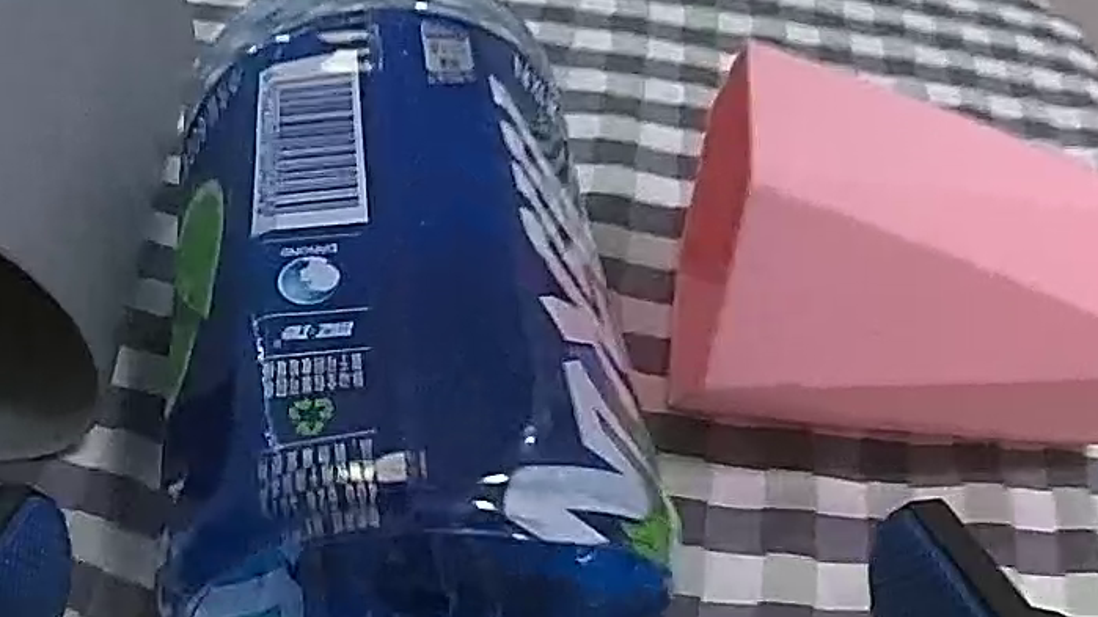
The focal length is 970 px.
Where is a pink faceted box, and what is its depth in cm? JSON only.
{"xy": [888, 266], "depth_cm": 13.9}
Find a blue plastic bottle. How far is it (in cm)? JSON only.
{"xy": [409, 465], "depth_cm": 10.1}
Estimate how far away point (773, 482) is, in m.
0.17
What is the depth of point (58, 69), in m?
0.16
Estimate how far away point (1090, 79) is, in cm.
26.5
